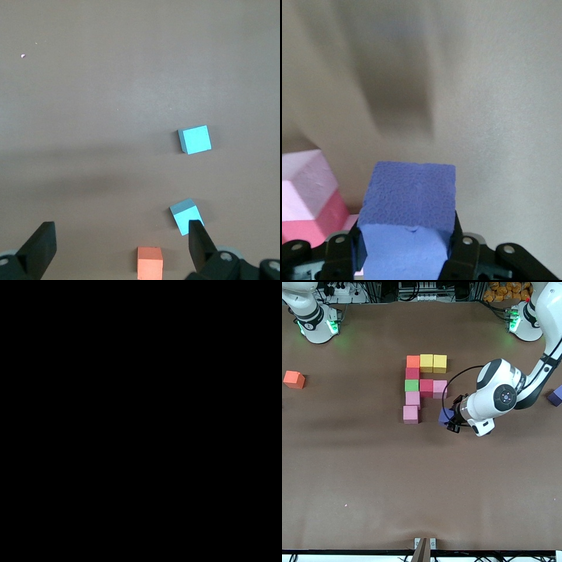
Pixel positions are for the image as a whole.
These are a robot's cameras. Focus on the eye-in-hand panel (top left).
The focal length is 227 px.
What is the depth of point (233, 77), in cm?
58.4
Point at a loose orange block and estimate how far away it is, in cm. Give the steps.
Location: (149, 263)
Endpoints: (137, 263), (163, 263)
Size in pixels = 163 − 137 = 26 px
Real size ≈ 6.4 cm
Depth = focal length × real size / size in pixels = 227 × 6.4 / 26 = 55.9 cm
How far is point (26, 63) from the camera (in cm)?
56.4
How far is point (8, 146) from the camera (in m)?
0.580
